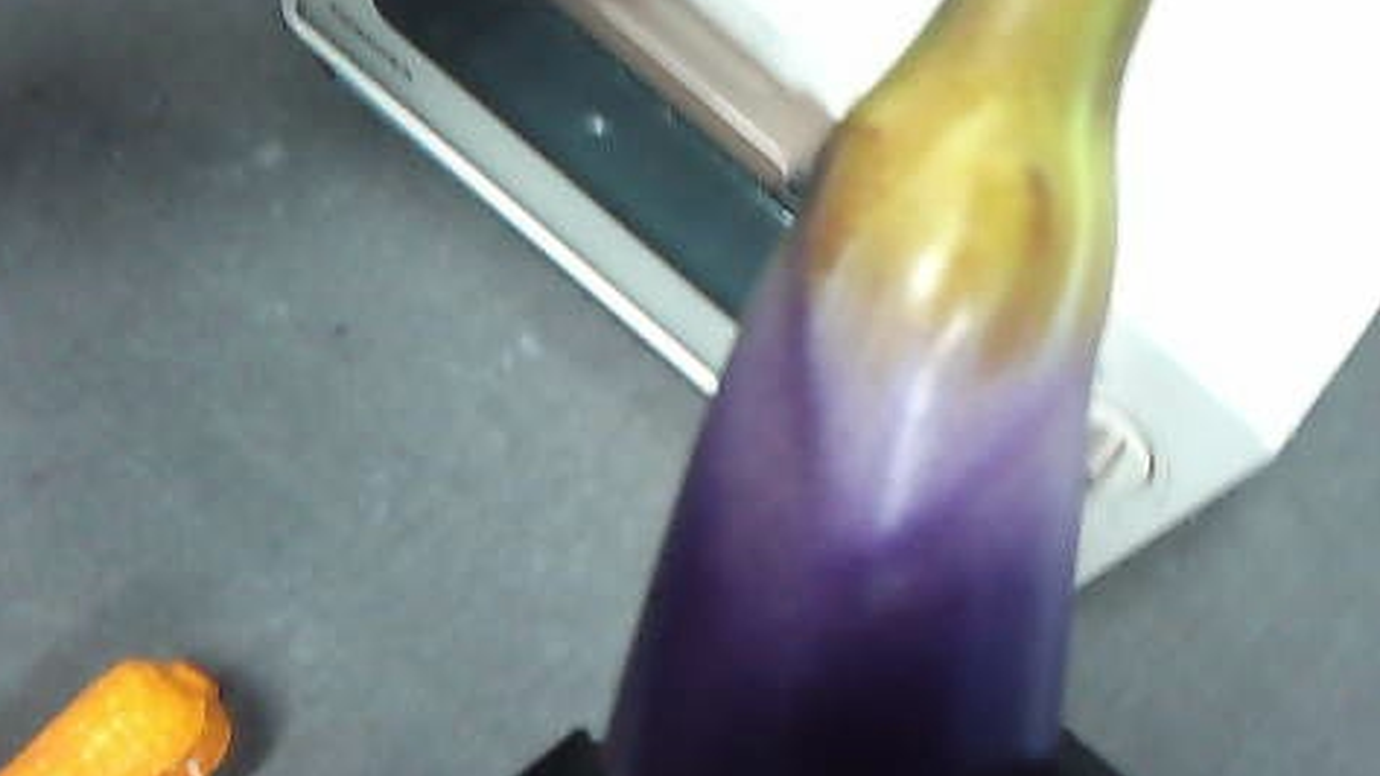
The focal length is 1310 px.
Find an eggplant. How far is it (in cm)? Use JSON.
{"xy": [882, 634], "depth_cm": 8.7}
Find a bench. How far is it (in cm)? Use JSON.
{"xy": [170, 427], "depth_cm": 45.4}
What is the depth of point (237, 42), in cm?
52.4
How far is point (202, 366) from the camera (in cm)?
46.6
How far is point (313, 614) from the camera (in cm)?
44.2
